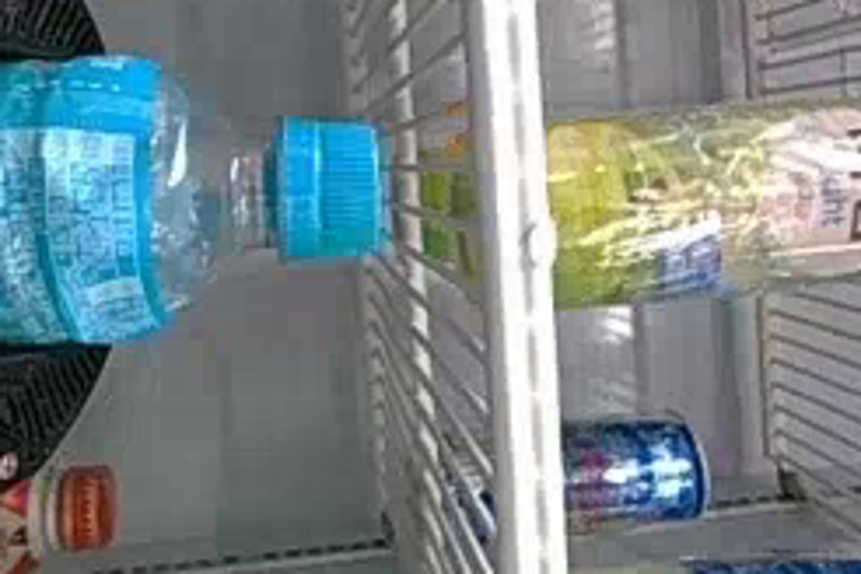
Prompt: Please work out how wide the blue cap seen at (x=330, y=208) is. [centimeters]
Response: approximately 2.4 centimetres

